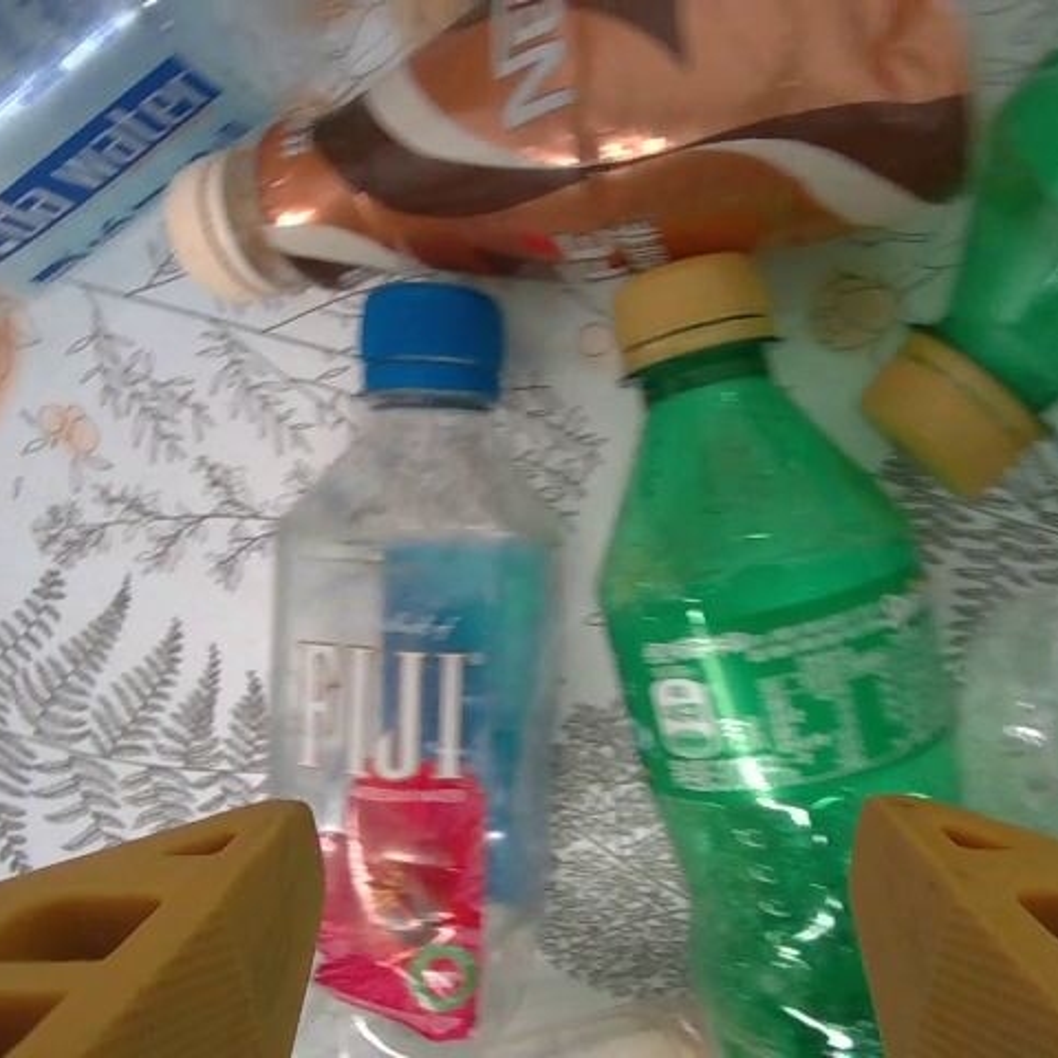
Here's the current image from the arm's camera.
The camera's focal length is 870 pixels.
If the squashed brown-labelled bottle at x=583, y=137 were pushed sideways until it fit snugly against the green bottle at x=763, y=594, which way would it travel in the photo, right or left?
Right.
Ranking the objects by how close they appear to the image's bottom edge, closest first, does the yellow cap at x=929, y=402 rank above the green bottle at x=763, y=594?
No.
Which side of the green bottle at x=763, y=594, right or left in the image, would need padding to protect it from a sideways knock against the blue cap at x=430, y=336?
Left.
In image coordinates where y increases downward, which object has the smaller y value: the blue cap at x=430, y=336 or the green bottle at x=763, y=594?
The blue cap.
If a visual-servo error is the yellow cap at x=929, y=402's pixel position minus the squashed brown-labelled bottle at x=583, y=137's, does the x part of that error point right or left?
Right.
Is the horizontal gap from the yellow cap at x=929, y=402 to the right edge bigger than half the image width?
No.
